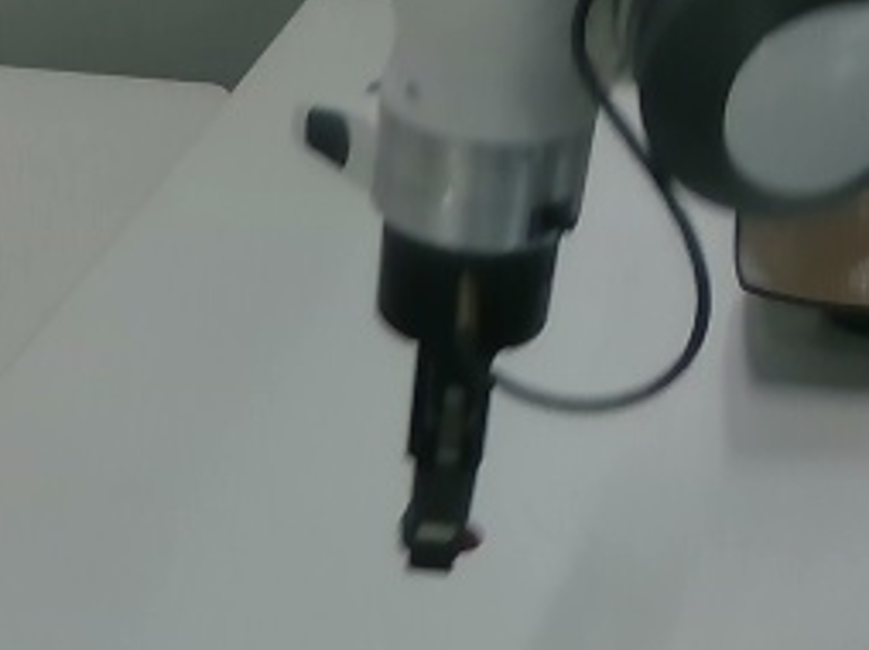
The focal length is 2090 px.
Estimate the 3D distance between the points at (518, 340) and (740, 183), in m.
0.161
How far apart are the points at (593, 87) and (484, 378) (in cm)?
14.1
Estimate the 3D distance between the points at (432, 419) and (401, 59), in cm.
15.6
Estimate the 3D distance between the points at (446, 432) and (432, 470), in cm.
1.7
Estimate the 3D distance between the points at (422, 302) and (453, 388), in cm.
4.2
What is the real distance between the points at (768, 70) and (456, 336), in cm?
20.0
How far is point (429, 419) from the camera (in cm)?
89.2
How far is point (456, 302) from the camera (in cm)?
85.6
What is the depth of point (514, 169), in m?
0.810
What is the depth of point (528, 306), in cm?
86.5
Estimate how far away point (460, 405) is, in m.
0.882
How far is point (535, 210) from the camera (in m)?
0.825
